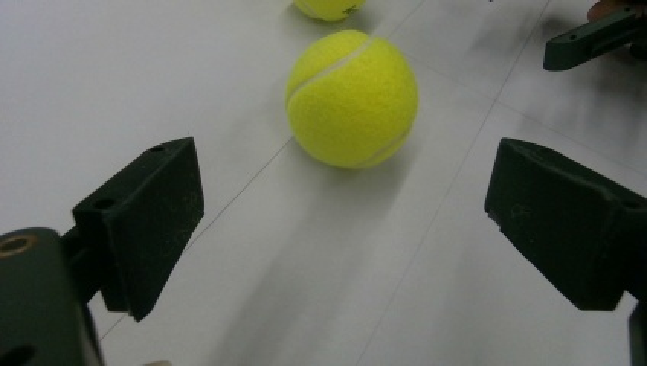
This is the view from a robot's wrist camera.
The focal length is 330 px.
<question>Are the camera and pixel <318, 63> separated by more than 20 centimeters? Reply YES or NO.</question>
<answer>NO</answer>
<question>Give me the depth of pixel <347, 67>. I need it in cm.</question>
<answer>Approximately 14.2 centimeters.</answer>
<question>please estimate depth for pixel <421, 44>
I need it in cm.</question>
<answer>Roughly 25.8 centimeters.</answer>
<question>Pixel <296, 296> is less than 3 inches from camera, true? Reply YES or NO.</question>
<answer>NO</answer>
